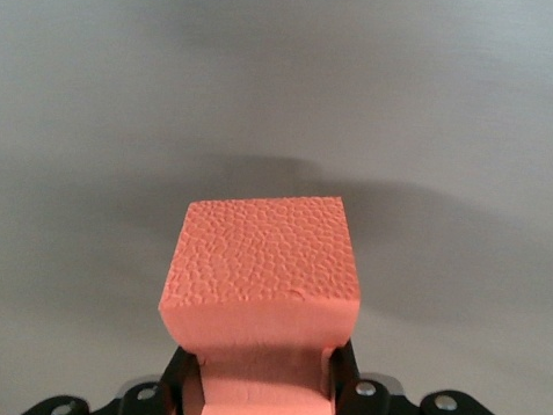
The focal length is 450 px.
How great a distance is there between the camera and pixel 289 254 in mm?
149

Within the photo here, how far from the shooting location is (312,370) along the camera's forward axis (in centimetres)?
14.6

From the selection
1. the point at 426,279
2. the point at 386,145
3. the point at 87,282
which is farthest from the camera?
the point at 87,282

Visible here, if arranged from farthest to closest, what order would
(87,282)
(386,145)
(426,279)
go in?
(87,282), (426,279), (386,145)

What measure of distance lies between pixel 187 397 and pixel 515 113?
177 millimetres

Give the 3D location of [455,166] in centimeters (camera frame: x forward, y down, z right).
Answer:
(21.2, -2.0, 8.6)

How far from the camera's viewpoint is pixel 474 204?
217 mm

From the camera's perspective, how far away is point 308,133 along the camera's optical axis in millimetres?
221

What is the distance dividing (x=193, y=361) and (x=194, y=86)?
13.8 centimetres

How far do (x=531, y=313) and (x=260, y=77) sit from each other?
18.6cm

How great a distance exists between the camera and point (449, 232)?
0.226 metres

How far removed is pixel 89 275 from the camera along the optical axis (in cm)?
29.3

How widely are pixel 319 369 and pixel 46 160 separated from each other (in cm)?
20.6

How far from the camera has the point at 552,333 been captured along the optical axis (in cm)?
23.3

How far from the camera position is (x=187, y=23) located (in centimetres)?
21.3

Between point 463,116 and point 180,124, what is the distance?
141 millimetres

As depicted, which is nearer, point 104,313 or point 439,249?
point 439,249

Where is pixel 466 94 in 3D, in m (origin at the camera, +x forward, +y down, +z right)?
(0.197, -0.051, 0.086)

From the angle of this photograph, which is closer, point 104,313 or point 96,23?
point 96,23

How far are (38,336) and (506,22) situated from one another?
1.137 ft

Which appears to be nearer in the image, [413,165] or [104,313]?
[413,165]

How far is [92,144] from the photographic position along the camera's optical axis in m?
0.254

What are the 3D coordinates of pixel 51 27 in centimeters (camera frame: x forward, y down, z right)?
(23.1, -9.3, -11.6)
